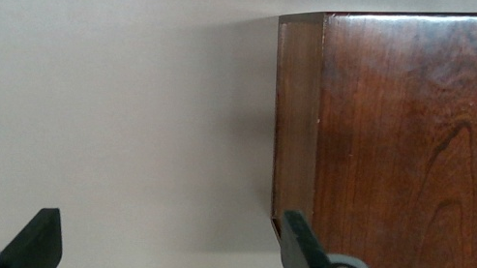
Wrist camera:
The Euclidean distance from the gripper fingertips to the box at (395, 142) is 33 cm.
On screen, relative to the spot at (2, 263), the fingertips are higher.
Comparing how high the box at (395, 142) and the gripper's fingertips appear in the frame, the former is higher.
